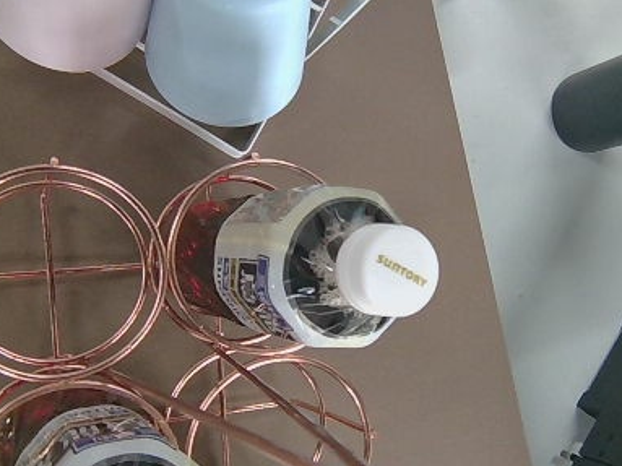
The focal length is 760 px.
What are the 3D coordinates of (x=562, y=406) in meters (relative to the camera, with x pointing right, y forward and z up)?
(0.217, 0.640, -0.150)

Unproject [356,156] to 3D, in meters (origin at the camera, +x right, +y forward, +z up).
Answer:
(0.029, 0.481, 0.048)

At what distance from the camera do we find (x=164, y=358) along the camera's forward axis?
43.4 cm

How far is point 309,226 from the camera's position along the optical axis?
0.978 ft

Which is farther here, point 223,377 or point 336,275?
point 223,377

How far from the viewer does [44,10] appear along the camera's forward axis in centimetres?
30.4

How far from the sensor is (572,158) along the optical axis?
2.161 feet

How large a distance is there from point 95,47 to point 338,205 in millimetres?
129

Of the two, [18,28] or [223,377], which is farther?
[223,377]

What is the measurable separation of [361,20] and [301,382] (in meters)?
0.23

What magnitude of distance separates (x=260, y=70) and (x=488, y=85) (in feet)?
1.17

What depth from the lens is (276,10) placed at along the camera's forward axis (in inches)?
11.78

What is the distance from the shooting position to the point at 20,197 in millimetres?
416

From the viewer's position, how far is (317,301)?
0.960 feet

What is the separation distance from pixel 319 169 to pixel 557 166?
10.91 inches

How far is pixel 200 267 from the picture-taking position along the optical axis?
0.37m

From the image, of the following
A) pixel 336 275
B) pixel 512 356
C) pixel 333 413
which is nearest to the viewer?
pixel 336 275

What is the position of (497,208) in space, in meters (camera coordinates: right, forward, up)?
(0.157, 0.631, 0.020)

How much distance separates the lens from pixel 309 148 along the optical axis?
1.548ft

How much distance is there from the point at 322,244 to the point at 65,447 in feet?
0.39

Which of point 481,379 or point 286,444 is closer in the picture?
point 286,444

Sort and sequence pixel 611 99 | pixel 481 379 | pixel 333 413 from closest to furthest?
pixel 333 413
pixel 481 379
pixel 611 99

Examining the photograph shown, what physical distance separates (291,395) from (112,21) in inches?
9.54
